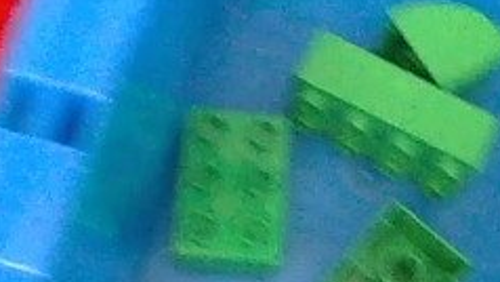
Query: Would the long green brick @ (396, 118) be left of centre in a horizontally flipped copy of this image?
Options: no | yes
Result: yes
Query: Which way must the camera pan, right or left, for the long green brick @ (396, 118) to arrive at the middle of the frame?
Options: right | left
Result: right
